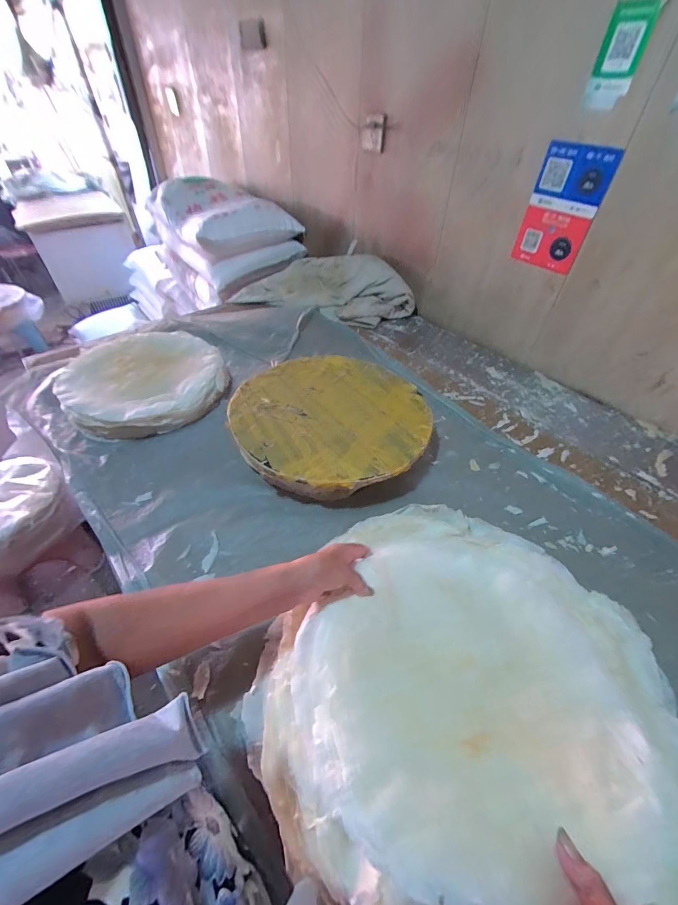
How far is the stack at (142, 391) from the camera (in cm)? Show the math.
Edges: (60, 406), (226, 364)
Real size ≈ 43.4 cm
Apparent size = sqrt((226 - 60)^2 + (406 - 364)^2) = 171 px
Focal length ≈ 360 px
Depth = focal length * real size / apparent size = 360 * 43.4 / 171 = 91.4 cm
